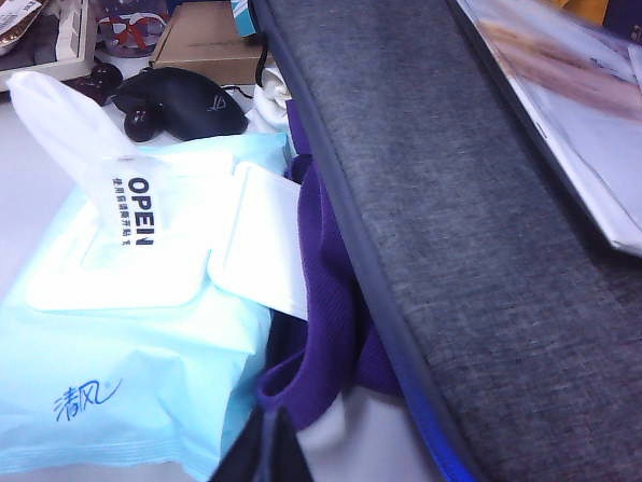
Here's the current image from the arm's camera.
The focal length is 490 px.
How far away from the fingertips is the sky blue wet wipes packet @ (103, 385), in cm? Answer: 11.0 cm
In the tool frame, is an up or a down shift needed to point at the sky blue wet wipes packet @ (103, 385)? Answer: down
